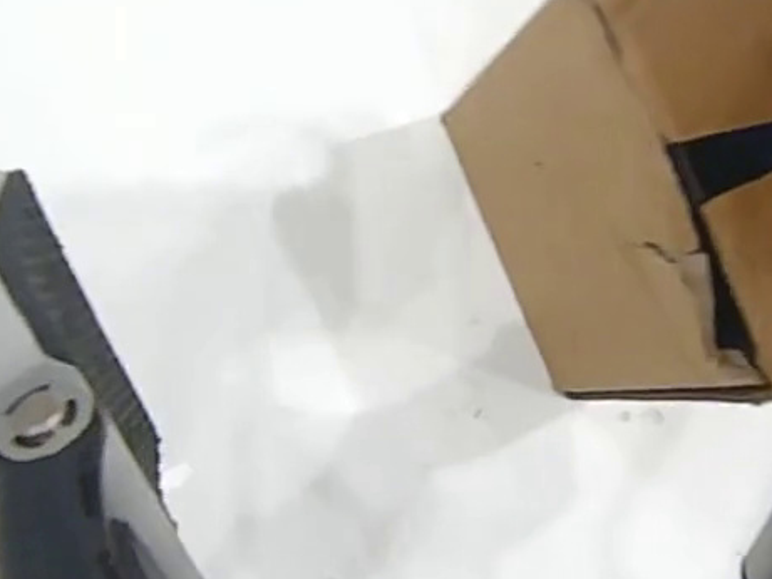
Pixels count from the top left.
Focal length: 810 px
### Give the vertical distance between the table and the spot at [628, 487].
Roughly 0.0 centimeters.

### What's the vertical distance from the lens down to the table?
Roughly 19.6 centimeters.

